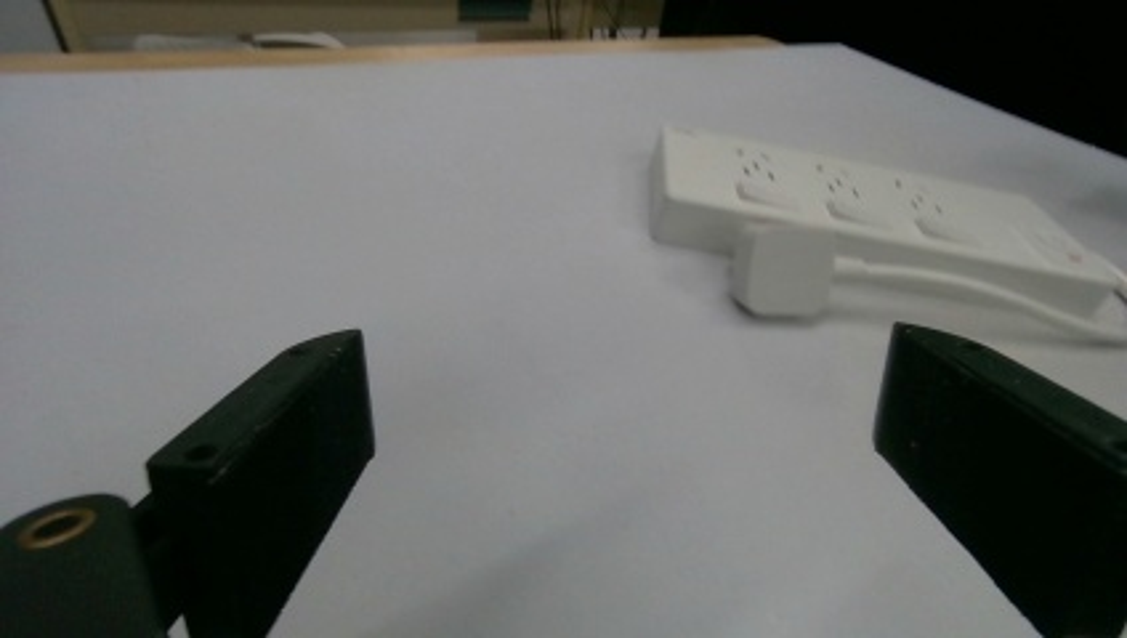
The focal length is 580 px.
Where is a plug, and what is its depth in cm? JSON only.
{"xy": [785, 253], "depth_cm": 22.5}
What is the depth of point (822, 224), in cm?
25.8
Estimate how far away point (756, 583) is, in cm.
14.9
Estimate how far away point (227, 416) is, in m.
0.070
